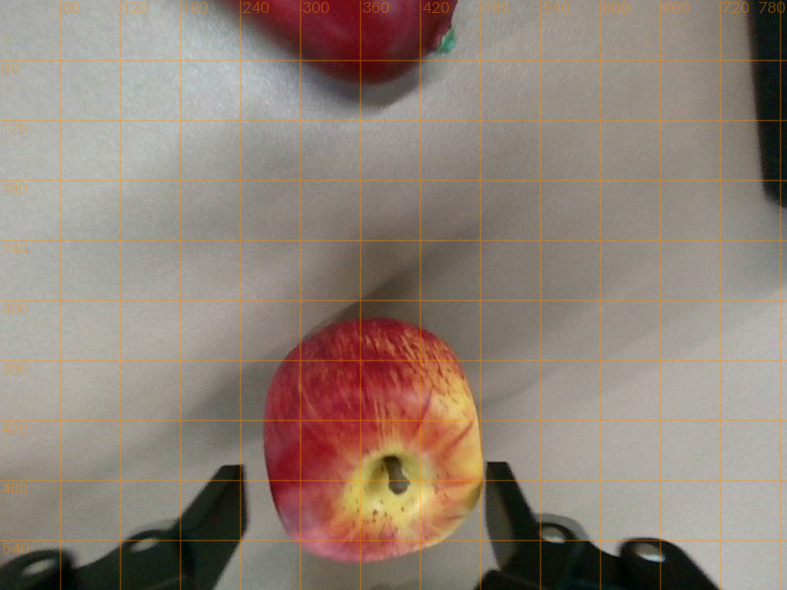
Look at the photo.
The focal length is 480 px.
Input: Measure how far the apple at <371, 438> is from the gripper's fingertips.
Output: ~0.05 m.
